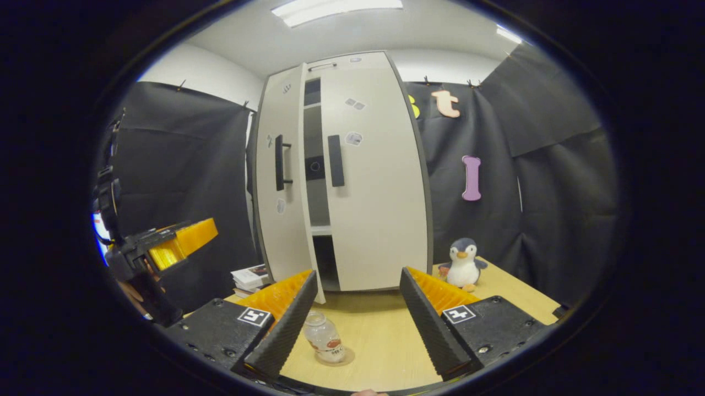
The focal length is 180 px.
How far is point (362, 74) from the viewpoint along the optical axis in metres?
0.429

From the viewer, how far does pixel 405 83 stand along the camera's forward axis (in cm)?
95.7

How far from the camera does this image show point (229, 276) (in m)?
0.762

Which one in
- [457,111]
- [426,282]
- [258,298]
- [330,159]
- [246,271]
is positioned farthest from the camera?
[457,111]

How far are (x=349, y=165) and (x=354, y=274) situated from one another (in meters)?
0.322

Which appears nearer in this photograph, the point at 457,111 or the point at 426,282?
the point at 426,282

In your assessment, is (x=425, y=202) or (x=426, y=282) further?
(x=425, y=202)

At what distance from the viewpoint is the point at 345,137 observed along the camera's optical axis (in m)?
0.421

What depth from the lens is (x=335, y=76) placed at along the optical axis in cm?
44.7

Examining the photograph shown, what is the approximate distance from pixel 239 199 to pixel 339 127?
2.903 feet

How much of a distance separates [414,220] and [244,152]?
3.820 ft

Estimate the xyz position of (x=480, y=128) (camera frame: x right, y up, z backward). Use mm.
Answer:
(817, 539, -816)

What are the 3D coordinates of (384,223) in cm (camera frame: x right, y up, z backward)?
(7.8, -6.0, -43.3)

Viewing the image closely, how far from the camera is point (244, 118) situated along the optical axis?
3.254 feet

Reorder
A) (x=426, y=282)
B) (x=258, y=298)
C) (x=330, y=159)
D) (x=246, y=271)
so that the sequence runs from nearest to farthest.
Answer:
(x=258, y=298)
(x=426, y=282)
(x=330, y=159)
(x=246, y=271)

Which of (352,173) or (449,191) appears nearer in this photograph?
(352,173)

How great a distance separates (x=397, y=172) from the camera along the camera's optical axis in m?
0.432

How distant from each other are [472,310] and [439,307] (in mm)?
23

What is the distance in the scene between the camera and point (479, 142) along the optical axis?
823 mm

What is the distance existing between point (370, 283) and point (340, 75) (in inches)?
29.28

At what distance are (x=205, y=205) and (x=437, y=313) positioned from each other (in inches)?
41.88

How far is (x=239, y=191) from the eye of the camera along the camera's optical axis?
3.154 feet

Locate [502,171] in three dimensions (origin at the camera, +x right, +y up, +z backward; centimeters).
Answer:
(91.8, 21.6, -77.8)
